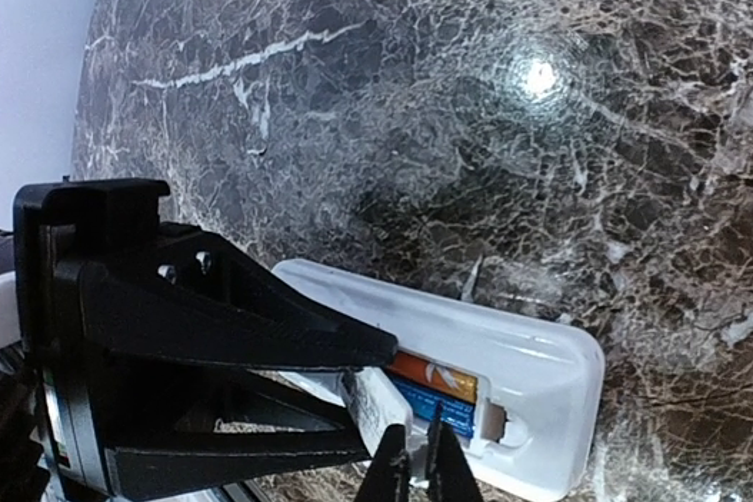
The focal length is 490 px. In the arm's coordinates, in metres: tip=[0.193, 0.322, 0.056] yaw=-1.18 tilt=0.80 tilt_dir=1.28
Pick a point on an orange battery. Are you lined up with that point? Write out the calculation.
Orange battery: pixel (440, 378)
Going straight down, the gripper lands at: (486, 403)
Offset right in the picture ~ -0.015 m
Offset up in the picture ~ 0.004 m
Picture right, in the arm's axes = (cos(yaw), sin(yaw)) = (cos(-1.18), sin(-1.18)) = (0.381, -0.925)
Picture up, in the arm's axes = (-sin(yaw), cos(yaw)) = (0.925, 0.381)
Move = offset right * picture right + offset up * picture up = -0.015 * (0.381, -0.925) + 0.004 * (0.925, 0.381) = (-0.002, 0.015) m
Goal = tip + move = (0.193, 0.322) + (-0.002, 0.015) = (0.191, 0.337) m
Distance to move = sqrt((-0.002)**2 + 0.015**2) = 0.015 m
Lined up (within 0.02 m)? 0.015 < 0.02, so yes
